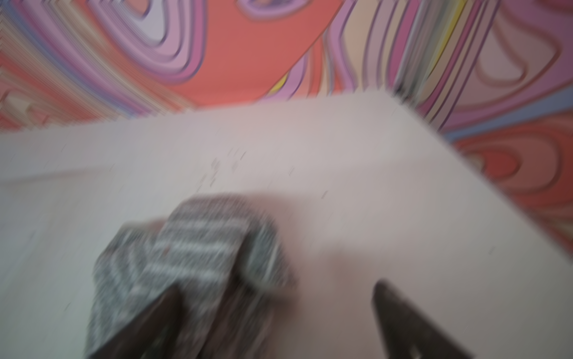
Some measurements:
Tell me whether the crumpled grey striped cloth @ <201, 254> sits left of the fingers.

yes

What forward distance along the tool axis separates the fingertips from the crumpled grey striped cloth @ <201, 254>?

0.6 in

